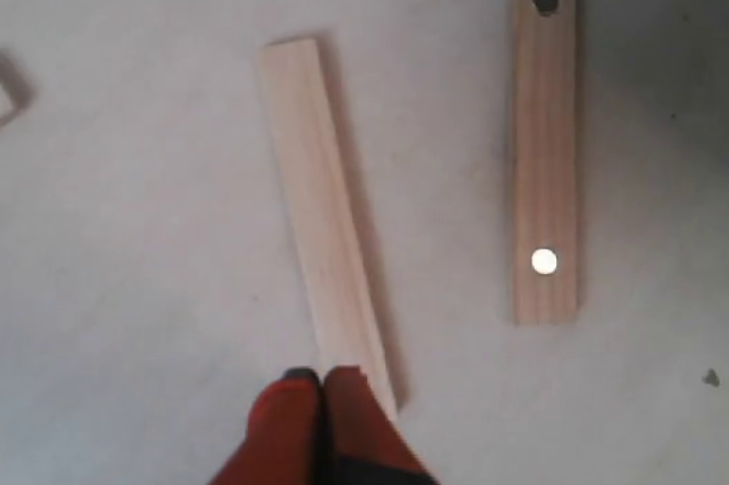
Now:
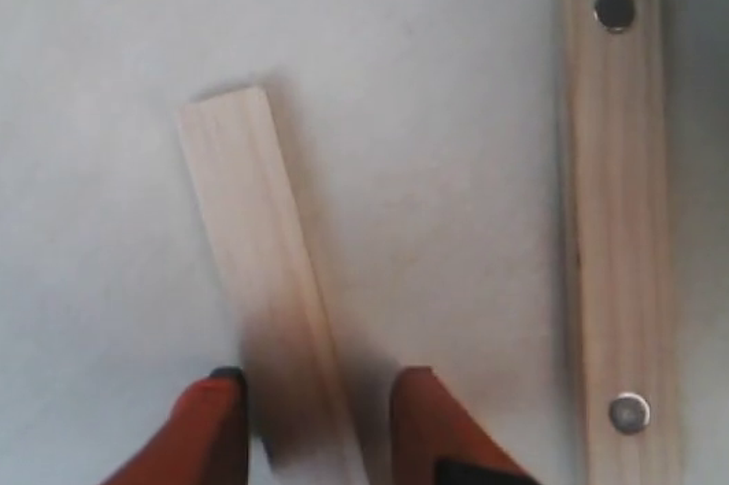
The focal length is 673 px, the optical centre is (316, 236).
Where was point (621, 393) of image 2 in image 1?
[539, 248]
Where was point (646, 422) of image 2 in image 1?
[554, 269]
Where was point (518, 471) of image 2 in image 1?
on the gripper
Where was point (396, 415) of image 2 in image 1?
on the gripper
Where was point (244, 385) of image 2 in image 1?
on the gripper
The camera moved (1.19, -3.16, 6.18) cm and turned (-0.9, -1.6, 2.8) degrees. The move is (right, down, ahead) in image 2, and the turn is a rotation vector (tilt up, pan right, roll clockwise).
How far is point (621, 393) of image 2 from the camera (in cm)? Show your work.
Same point in image 1: (539, 248)
Lens distortion: small
Without the rotation = (539, 248) rotated by (0.9, 1.6, -2.8) degrees = (560, 226)
Disparity in y = 226 - 393 = -167 px
Pixels from centre = 226 - 236 = -10 px
Depth = (focal length * move down - pixels from centre * move ahead) / disparity = (673 * (-3.16) - (-10) * 6.18) / (-167) = (-2126.68 - (-61.8)) / (-167) = -2064.88 / (-167) = 12.4 cm
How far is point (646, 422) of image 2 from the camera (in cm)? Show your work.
Same point in image 1: (554, 269)
Lens distortion: small
Without the rotation = (554, 269) rotated by (0.9, 1.6, -2.8) degrees = (576, 246)
Disparity in y = 246 - 422 = -176 px
Pixels from centre = 246 - 236 = 10 px
Depth = (focal length * move down - pixels from centre * move ahead) / disparity = (673 * (-3.16) - 10 * 6.18) / (-176) = (-2126.68 - 61.8) / (-176) = -2188.48 / (-176) = 12.4 cm
